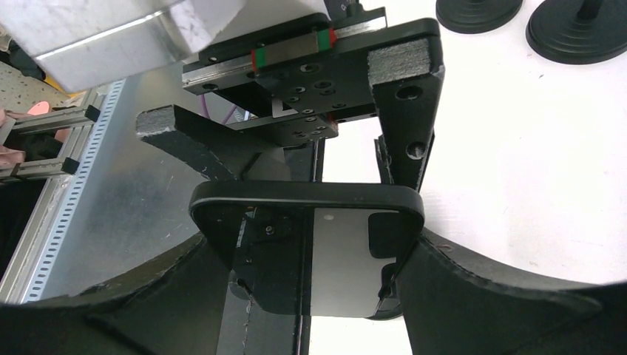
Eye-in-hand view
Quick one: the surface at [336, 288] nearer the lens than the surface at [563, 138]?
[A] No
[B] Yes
B
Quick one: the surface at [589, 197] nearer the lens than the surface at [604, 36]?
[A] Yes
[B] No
A
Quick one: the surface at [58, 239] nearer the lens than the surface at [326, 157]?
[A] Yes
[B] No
B
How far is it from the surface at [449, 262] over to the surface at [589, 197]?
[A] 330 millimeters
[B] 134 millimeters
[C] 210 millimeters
A
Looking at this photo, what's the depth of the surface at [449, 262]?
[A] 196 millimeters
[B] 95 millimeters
B
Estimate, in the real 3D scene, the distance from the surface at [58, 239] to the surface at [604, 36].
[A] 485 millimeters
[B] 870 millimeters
B
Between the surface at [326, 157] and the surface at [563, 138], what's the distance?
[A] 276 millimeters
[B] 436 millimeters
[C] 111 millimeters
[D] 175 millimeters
A
